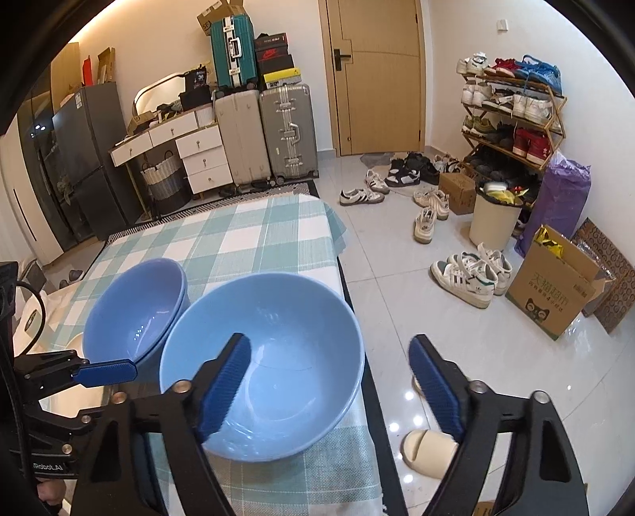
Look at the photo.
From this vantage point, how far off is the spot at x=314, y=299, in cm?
Approximately 20.5 centimetres.
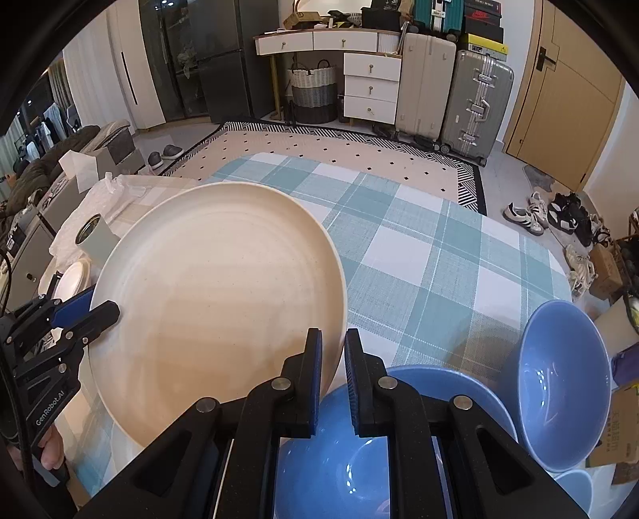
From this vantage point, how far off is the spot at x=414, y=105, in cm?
Approximately 107.3 centimetres.
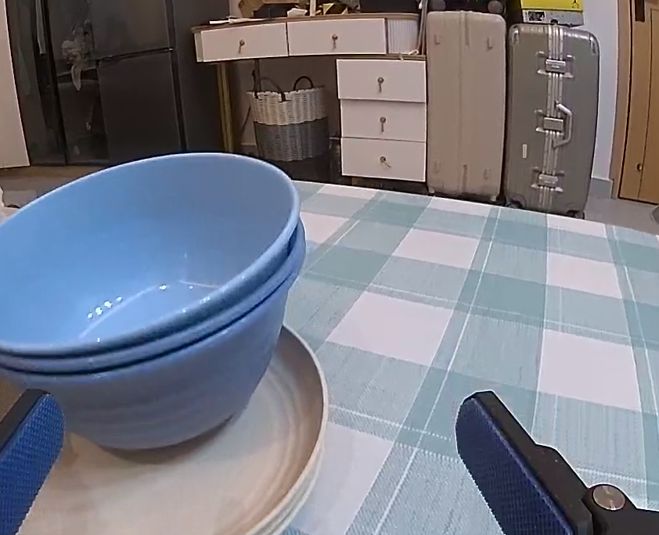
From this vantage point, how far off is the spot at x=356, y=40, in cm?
Approximately 155.2 centimetres.
